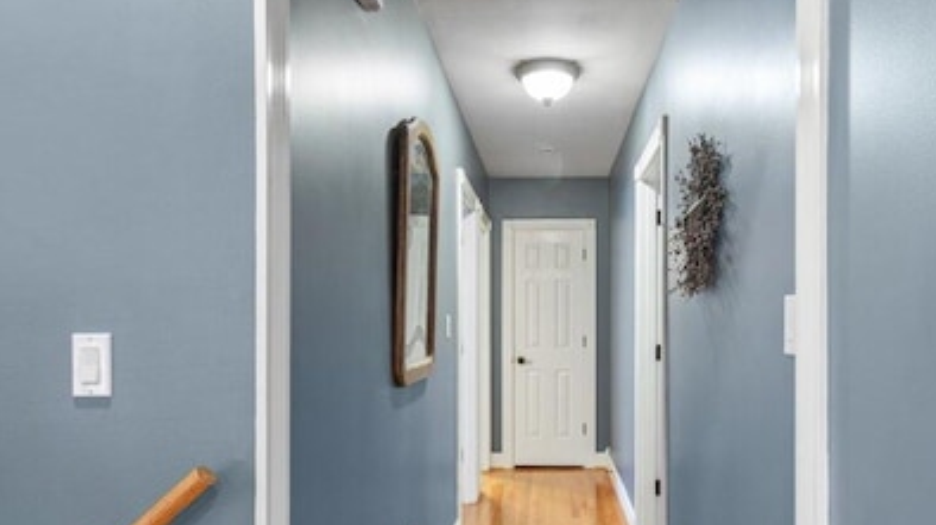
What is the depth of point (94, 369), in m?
1.463
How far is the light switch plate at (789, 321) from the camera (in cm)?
162.5
